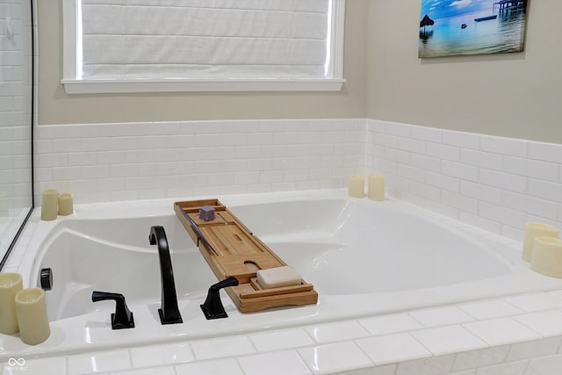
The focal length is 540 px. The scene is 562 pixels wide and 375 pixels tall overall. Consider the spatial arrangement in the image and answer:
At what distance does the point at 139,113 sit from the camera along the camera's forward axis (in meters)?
2.92

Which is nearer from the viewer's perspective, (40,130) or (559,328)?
(559,328)

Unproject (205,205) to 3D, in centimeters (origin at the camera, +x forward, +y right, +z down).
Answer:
(291, -41, 9)

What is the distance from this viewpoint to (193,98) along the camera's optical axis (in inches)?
118

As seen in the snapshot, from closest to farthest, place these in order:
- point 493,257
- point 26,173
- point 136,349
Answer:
point 136,349 → point 493,257 → point 26,173

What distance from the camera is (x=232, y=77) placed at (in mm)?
3066

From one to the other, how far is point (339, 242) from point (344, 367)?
172cm

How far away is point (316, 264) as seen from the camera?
2941 mm

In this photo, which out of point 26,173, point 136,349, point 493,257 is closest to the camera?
point 136,349

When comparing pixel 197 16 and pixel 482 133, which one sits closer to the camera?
pixel 482 133

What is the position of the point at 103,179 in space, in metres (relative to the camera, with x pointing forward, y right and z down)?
(2.91, -0.96, -0.04)

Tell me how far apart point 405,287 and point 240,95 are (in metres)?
1.41

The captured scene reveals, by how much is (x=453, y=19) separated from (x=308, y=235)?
136cm

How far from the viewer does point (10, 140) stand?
239cm

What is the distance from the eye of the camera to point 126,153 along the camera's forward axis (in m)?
2.93

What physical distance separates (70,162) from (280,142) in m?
1.17

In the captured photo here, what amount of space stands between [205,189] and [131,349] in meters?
1.78

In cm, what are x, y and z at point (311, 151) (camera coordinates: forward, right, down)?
(327, 18, -22)

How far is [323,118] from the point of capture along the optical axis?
10.7ft

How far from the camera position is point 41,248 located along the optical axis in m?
2.26

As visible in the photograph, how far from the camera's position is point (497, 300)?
66.6 inches

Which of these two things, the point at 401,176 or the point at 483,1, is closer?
the point at 483,1

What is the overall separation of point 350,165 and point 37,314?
91.1 inches
